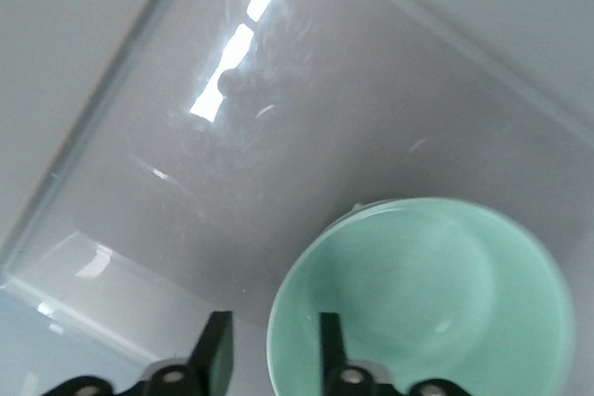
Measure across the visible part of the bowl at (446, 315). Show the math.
Real span ≈ 13.0 cm
Opposite edges: (268, 321), (572, 312)
Span in the image = sqrt((572 - 268)^2 + (321 - 312)^2) = 304 px
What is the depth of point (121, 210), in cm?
21.9
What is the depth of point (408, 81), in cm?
21.1
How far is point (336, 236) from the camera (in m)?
0.22
